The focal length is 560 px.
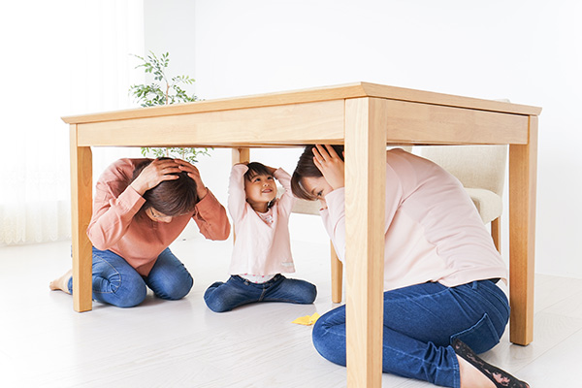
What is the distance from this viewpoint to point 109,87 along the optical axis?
3336mm

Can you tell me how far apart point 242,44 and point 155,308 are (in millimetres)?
2213

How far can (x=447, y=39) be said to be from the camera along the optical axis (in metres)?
2.53

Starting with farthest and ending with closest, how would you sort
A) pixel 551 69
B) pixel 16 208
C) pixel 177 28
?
1. pixel 177 28
2. pixel 16 208
3. pixel 551 69

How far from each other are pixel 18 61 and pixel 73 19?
1.33 ft

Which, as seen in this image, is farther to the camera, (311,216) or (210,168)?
(210,168)

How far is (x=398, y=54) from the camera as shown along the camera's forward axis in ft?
8.87

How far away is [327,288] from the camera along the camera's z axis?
6.54 ft

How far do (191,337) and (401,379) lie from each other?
0.56m

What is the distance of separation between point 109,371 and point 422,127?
84 centimetres

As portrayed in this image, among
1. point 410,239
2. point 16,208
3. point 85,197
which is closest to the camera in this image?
point 410,239

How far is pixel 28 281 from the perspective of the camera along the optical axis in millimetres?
2129

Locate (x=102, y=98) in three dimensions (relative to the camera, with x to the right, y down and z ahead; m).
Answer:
(-1.11, -0.56, 3.29)

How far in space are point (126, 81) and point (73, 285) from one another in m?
1.99

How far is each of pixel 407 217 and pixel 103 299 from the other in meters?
1.05

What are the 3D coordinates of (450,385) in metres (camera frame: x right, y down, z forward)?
(0.32, 0.38, 1.11)

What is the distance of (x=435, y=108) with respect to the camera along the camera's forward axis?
3.43 feet

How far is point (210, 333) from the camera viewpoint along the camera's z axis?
1475mm

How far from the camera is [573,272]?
7.31ft

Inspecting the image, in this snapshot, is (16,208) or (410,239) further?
(16,208)

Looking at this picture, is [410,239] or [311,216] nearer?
[410,239]

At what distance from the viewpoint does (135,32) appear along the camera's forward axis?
3420 mm

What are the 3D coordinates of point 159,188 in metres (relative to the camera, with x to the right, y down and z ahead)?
(-0.37, -0.02, 1.59)
